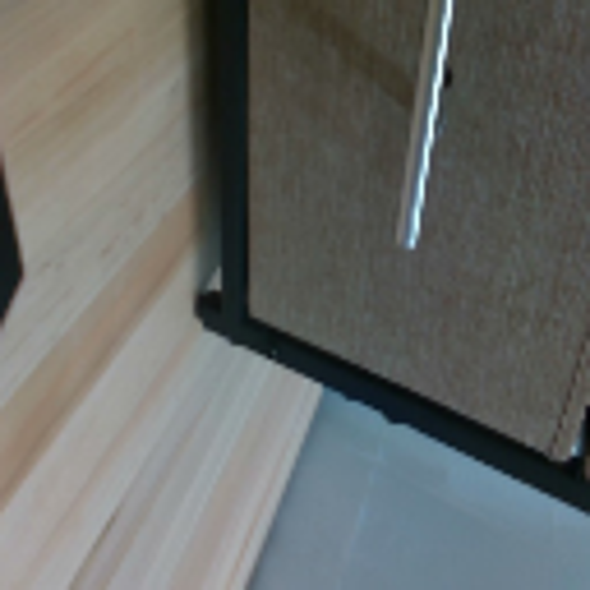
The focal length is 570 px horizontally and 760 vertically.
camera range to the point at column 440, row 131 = 26.7 centimetres.
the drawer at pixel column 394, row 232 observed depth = 29.7 centimetres.
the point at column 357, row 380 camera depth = 34.2 centimetres.
